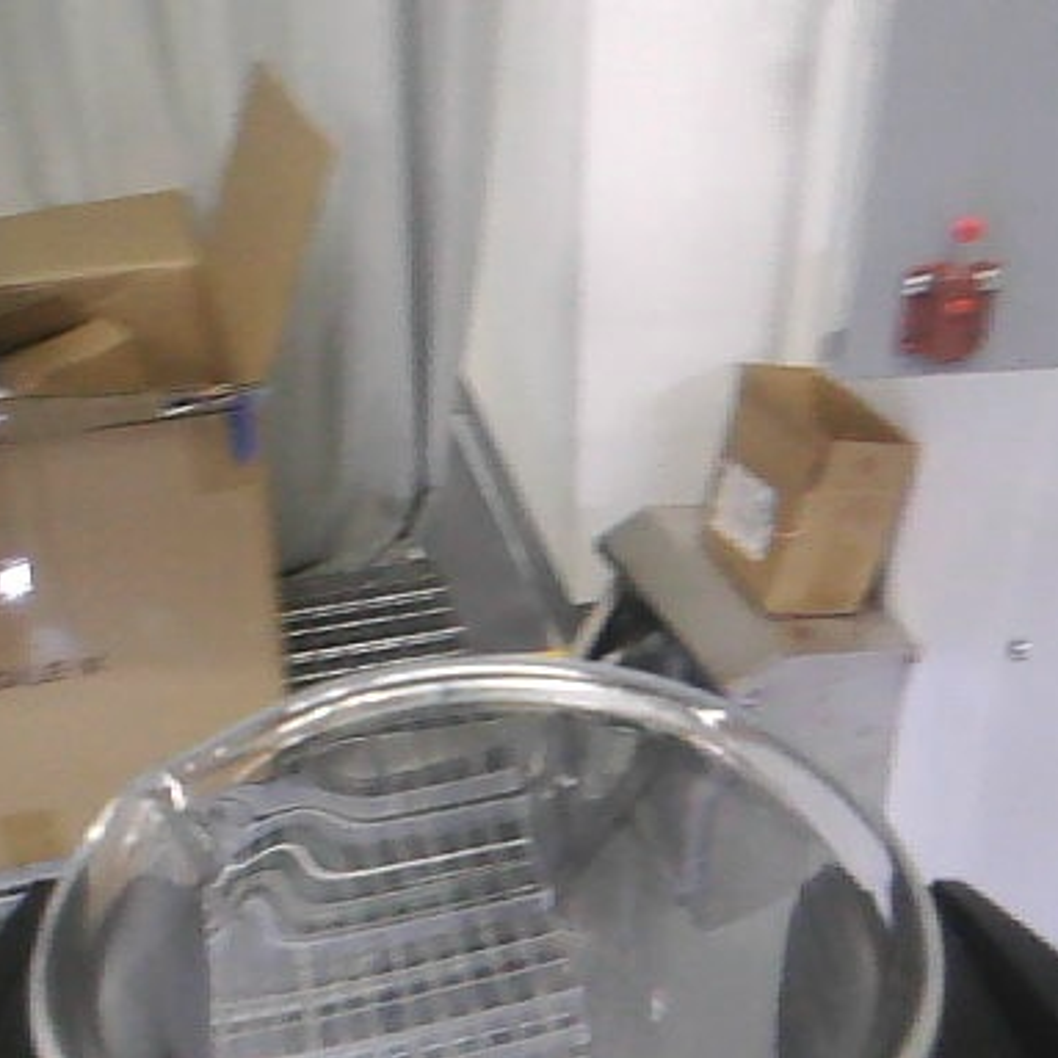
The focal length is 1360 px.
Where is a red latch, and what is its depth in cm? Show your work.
Position in the image: (948, 296)
Opposite edges: (930, 357), (969, 216)
Size in pixels = sqrt((969 - 930)^2 + (357 - 216)^2) = 146 px
Actual size: about 5.5 cm
Depth = focal length * actual size / size in pixels = 1360 * 5.5 / 146 = 51.2 cm
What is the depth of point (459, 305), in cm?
174.7
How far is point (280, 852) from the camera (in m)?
0.126
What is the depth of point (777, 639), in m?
1.405
